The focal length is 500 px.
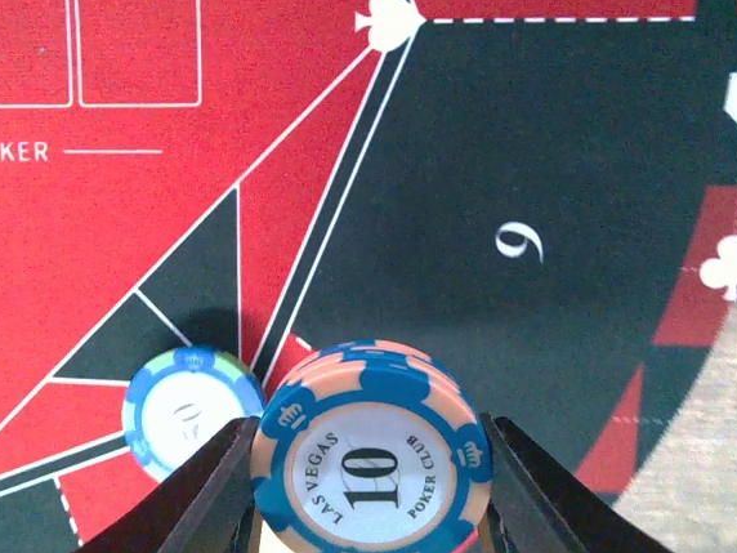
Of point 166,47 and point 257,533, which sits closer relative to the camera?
point 257,533

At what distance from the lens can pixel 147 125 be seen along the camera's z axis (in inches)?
5.39

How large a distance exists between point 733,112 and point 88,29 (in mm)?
172

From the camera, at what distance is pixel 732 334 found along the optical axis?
13.5 cm

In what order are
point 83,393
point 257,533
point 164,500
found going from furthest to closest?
point 83,393
point 257,533
point 164,500

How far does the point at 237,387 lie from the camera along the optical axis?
0.430 feet

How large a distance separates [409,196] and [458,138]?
0.065 feet

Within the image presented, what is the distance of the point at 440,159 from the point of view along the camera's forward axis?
133mm

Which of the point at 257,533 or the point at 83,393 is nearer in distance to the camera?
the point at 257,533

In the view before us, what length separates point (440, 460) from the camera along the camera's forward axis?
8.2cm

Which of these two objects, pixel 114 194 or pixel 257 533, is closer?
pixel 257 533

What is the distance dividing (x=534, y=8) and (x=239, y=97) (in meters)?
0.080

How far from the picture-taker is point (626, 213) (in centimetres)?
13.2

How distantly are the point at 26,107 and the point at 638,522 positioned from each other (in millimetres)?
209

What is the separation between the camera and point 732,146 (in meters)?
0.128

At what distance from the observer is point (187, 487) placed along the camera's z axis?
0.065 meters

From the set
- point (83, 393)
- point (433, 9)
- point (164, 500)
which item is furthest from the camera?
point (83, 393)

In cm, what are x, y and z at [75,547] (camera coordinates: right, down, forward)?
(-9.1, 8.4, 15.5)

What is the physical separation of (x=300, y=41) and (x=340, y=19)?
1.2 centimetres

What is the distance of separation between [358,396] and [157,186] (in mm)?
94

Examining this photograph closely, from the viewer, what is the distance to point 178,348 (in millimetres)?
134

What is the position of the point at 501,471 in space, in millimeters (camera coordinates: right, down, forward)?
(21, 30, 79)

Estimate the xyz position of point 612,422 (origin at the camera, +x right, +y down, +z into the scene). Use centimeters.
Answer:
(6.7, 4.0, 13.9)
